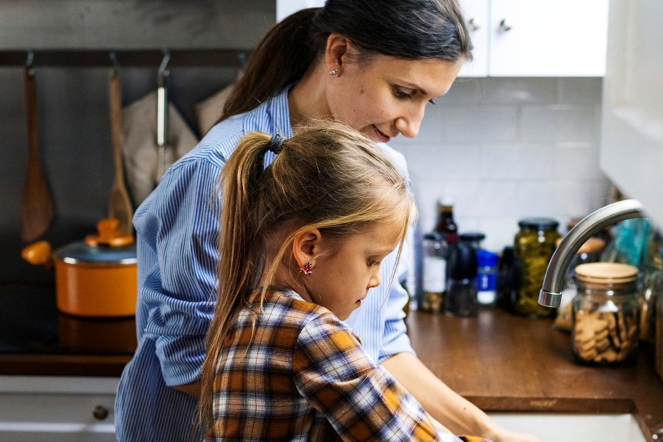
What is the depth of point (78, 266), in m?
2.264
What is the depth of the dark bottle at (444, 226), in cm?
239.6
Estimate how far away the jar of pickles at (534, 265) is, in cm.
234.2
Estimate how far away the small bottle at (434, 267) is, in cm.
237.9
